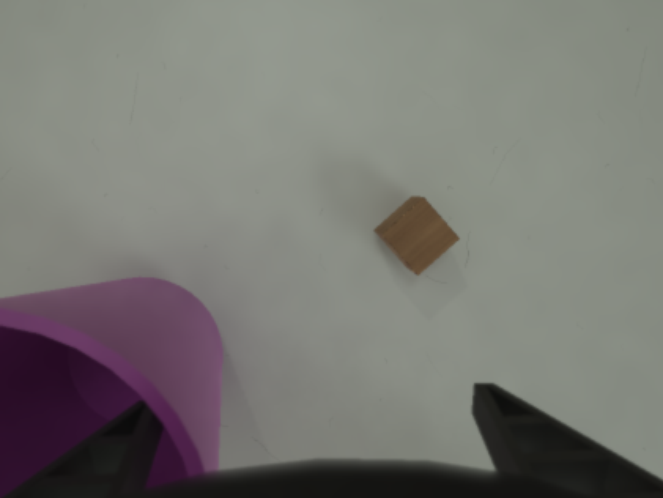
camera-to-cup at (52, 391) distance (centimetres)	18.0
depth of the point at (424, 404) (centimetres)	20.8
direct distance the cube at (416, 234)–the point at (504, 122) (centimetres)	5.7
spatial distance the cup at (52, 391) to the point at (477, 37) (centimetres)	19.5
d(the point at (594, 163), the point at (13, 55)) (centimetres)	21.5
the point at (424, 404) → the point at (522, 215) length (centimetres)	8.1
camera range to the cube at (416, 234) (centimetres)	18.0
